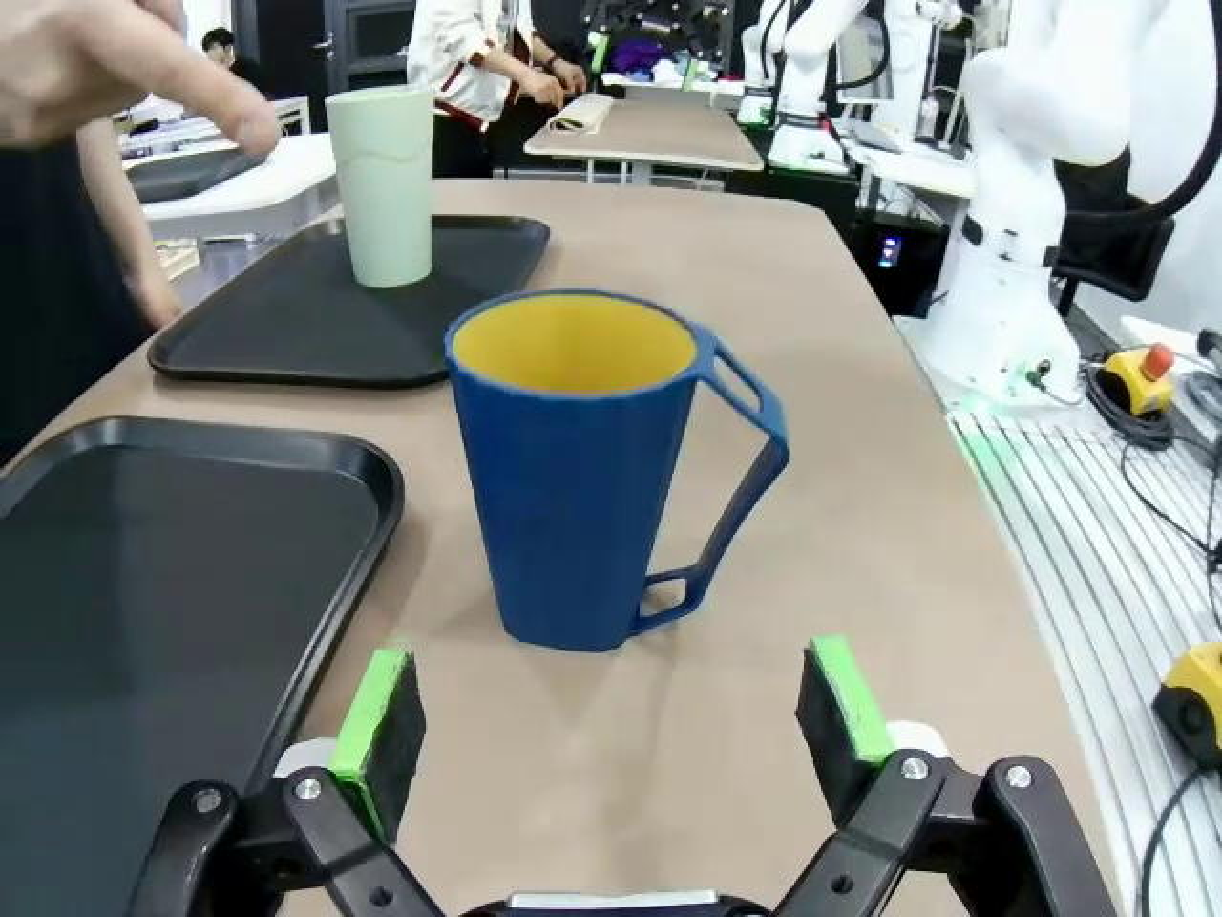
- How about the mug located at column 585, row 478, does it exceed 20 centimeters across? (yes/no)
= No.
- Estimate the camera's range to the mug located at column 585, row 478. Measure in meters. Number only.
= 0.194
